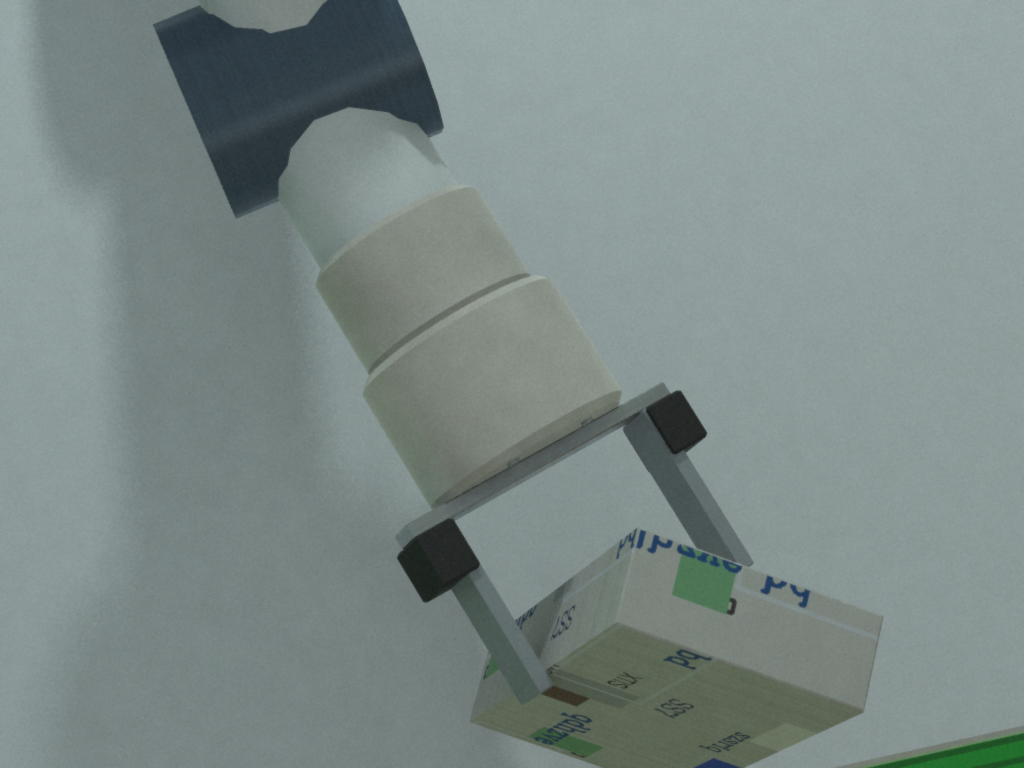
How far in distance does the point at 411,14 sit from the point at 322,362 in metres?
0.164

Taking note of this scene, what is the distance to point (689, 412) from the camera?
960 millimetres

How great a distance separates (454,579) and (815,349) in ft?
0.850

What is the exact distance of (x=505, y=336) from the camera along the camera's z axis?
91.5cm

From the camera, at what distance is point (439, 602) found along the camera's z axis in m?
1.079

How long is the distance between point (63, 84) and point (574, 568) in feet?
1.032

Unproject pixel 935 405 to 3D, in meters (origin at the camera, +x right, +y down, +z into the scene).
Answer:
(0.183, 0.009, 1.096)

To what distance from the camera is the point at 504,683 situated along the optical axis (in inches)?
37.96

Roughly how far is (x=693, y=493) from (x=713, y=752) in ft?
0.319

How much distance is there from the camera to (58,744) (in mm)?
1068

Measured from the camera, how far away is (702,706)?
904 millimetres

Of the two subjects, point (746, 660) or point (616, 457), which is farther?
point (616, 457)

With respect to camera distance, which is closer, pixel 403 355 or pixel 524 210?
pixel 403 355

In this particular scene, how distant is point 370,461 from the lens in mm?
1093

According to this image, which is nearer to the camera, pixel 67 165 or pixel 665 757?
pixel 665 757

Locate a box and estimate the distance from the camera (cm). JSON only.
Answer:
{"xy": [683, 662], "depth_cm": 86.4}

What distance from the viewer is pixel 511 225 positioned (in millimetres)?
1115

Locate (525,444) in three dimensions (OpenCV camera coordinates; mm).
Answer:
(5, 22, 910)
